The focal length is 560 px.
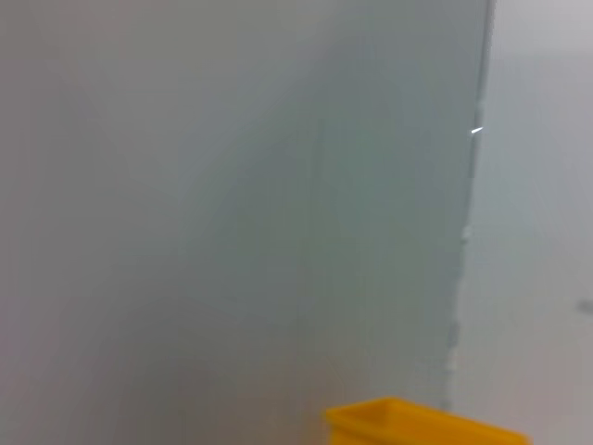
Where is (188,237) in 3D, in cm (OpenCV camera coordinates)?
(-9.6, 1.3, 53.5)

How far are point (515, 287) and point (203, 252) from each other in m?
0.591

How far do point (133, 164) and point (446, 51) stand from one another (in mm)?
539

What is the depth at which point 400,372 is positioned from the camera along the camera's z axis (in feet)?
2.588

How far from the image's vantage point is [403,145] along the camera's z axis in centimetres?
76.9

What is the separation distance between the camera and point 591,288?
860mm

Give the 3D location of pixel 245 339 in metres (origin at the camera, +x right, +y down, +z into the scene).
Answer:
(-0.047, 0.120, 0.588)

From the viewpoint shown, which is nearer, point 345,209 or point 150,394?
point 150,394

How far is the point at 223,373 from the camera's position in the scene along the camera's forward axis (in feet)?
1.875

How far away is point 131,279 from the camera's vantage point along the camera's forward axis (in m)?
0.496

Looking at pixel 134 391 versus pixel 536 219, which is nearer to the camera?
pixel 134 391

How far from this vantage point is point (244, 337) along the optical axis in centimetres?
58.7

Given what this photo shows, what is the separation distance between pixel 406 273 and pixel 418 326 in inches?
3.45

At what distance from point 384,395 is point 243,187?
0.372 meters

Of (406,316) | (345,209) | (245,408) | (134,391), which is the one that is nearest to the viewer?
(134,391)

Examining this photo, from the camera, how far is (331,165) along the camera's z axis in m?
0.668

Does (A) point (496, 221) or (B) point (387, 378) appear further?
(A) point (496, 221)

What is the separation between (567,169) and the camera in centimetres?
89.3

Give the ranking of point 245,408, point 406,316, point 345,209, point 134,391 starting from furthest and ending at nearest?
point 406,316 > point 345,209 > point 245,408 > point 134,391

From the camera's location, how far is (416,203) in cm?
79.9

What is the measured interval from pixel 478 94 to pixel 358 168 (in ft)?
1.074

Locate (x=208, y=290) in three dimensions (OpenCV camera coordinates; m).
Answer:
(-0.081, 0.065, 0.553)

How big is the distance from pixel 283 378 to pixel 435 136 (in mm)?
419
